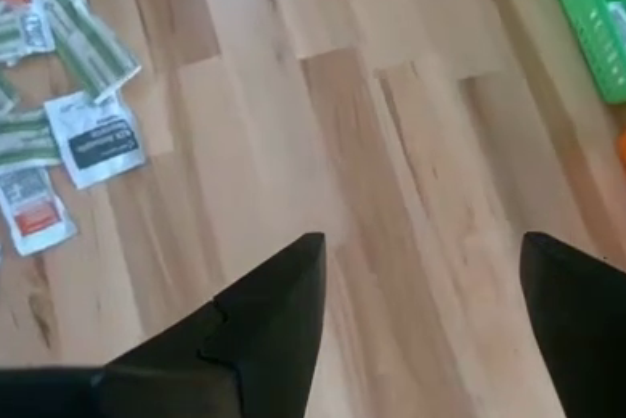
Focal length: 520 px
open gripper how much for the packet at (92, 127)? Probably around 4.5 centimetres.
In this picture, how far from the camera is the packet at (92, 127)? I'd say 31.0 centimetres.
